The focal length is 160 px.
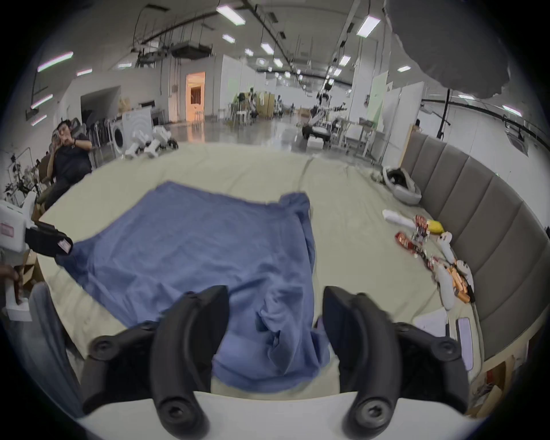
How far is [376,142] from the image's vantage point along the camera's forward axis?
3.115m

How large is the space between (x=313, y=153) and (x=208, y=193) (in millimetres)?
2841

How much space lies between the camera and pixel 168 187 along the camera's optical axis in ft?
1.592

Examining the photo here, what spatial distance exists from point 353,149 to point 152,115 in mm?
7734

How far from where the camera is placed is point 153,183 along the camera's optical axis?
1.646 feet

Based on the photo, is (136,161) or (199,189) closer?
(199,189)

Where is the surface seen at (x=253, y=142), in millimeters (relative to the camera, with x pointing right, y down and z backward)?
(-459, -1676, -3230)

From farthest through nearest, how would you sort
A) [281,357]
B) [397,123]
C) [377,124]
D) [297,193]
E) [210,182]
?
1. [377,124]
2. [397,123]
3. [210,182]
4. [297,193]
5. [281,357]

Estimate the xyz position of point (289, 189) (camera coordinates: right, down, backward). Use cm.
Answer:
(5.0, -10.4, -54.7)

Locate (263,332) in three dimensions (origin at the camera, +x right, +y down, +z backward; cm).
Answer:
(-1.8, 17.0, -20.9)

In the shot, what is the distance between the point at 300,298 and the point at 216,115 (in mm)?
7617

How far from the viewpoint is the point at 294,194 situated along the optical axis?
1.578 ft

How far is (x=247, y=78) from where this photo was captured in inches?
198.13

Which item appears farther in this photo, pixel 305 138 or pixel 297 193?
pixel 305 138

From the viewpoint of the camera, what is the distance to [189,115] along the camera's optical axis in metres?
5.627

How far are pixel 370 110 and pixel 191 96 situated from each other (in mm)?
6968

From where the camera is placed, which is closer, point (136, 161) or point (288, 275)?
point (288, 275)

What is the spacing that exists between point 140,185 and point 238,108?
20.517 feet

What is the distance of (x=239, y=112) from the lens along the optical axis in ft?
14.722

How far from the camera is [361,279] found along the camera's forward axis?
0.297m

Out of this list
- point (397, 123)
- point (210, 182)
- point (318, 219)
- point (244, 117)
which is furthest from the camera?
point (244, 117)

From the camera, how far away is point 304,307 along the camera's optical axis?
0.241 meters

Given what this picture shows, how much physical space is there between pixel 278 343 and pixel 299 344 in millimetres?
29
